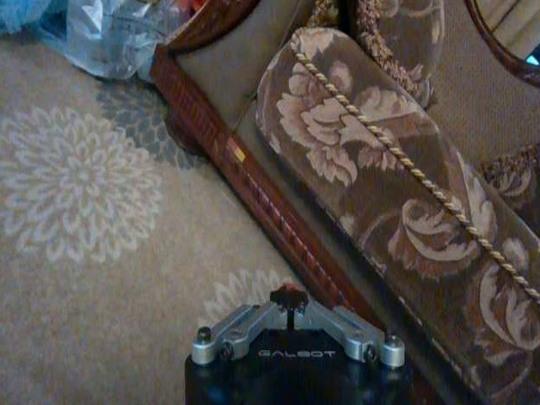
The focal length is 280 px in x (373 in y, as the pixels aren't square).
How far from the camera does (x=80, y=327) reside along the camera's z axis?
465 mm

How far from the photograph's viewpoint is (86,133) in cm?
66.0

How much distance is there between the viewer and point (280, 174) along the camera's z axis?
68.6 centimetres

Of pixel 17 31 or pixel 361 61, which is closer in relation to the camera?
pixel 361 61

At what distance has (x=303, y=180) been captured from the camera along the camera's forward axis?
1.890ft

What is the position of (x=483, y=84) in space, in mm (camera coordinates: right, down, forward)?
(866, -358, 1118)

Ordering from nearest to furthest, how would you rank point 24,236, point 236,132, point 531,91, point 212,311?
point 24,236, point 212,311, point 236,132, point 531,91

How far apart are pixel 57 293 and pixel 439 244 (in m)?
0.666

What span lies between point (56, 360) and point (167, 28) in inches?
25.42

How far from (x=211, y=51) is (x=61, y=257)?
0.451 metres

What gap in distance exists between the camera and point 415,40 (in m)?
0.582

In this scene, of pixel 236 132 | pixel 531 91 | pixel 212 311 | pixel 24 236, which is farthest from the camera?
pixel 531 91

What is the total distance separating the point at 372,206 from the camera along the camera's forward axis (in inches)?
20.71

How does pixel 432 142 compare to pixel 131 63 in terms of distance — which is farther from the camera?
pixel 131 63

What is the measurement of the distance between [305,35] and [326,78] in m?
0.088

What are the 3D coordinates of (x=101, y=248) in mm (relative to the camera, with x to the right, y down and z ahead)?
(-330, 68, 548)

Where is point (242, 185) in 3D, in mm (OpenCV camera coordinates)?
(-71, -34, 735)

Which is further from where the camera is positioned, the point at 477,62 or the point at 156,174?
the point at 477,62

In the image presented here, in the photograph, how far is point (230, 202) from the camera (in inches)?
32.21

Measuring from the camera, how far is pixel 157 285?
57.7cm

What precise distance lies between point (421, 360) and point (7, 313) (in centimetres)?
80.4

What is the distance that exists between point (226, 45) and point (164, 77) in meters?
0.207

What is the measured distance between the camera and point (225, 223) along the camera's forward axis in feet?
2.527
